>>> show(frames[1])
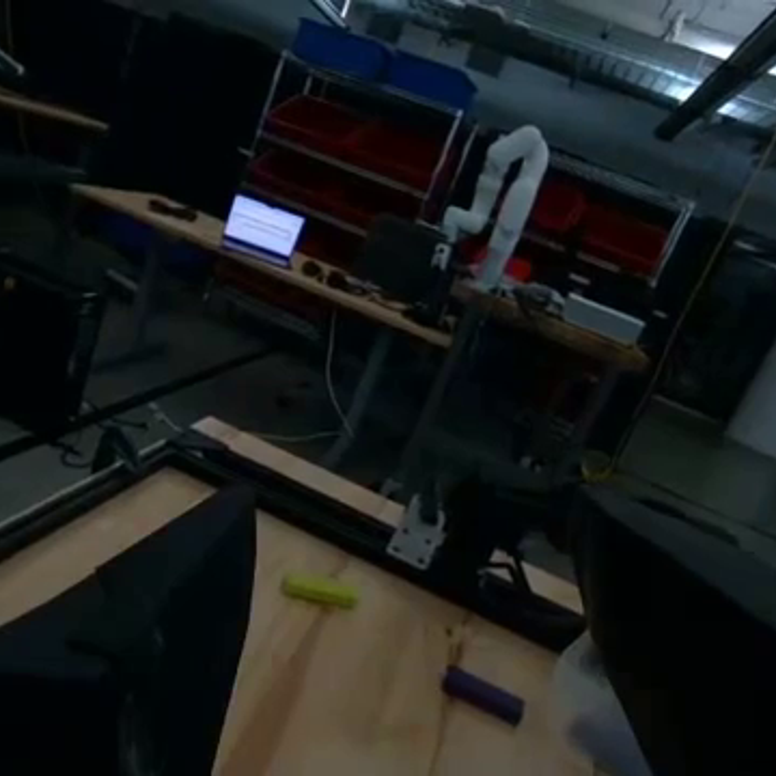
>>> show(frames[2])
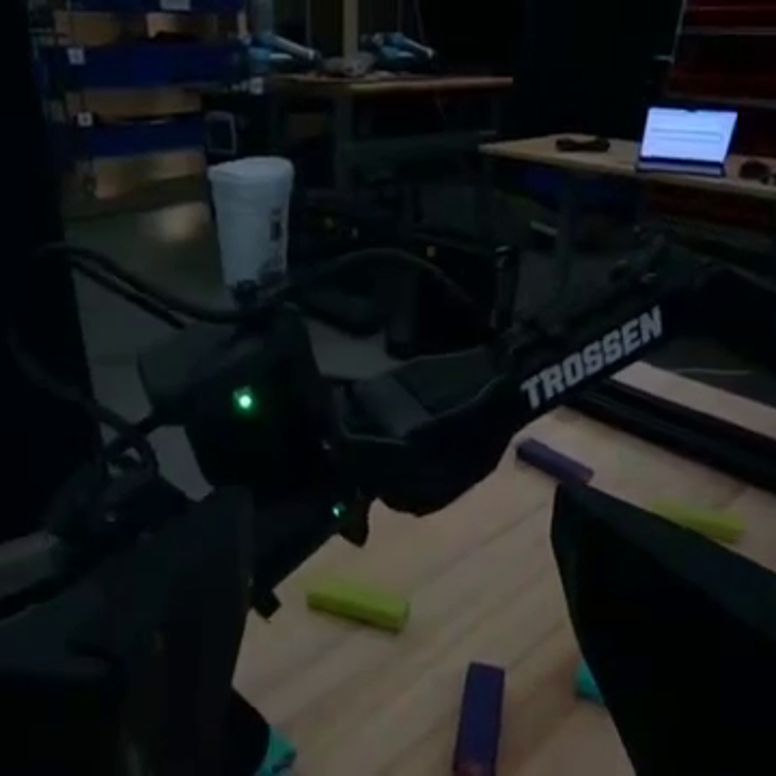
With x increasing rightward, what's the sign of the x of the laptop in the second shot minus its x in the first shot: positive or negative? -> Positive.
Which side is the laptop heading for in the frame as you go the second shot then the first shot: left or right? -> Left.
